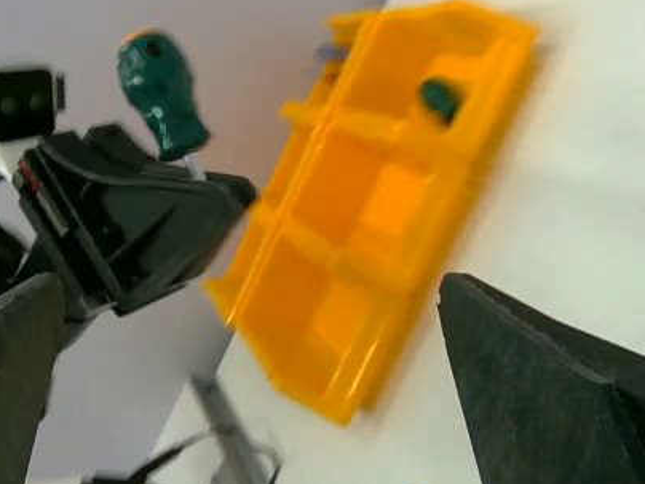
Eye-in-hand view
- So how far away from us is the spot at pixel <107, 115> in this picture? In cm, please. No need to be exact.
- approximately 74 cm
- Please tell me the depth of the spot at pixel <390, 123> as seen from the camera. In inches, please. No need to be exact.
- approximately 21 in
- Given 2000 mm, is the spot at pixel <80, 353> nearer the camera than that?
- yes
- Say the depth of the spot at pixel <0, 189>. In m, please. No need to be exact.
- approximately 0.72 m
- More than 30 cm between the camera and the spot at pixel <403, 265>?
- yes
